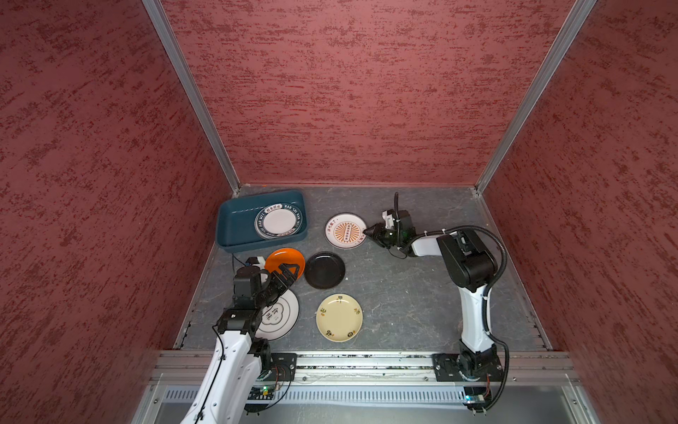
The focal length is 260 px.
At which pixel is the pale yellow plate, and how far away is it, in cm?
(339, 317), 84.7 cm
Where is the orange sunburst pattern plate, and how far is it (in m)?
(344, 230), 1.068 m
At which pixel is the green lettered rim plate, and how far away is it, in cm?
(279, 221), 107.0 cm
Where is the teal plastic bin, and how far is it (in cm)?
(237, 230), 106.7 cm
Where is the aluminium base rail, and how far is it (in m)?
(517, 367), 0.772 m
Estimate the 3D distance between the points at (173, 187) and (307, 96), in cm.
55.1
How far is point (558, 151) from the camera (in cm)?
83.2
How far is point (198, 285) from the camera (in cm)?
96.7
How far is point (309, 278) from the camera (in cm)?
92.4
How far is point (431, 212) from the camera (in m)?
1.16
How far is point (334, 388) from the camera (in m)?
0.72
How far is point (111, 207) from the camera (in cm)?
61.0
